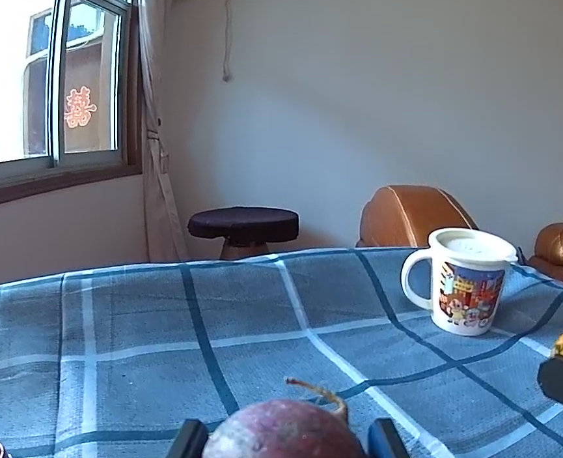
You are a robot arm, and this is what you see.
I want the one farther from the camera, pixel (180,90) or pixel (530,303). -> Pixel (180,90).
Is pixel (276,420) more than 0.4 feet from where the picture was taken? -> No.
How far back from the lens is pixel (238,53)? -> About 7.9 feet.
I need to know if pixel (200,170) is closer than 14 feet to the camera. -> Yes.
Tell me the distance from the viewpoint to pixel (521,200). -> About 7.6 feet.
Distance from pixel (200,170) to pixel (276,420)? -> About 8.4 feet.
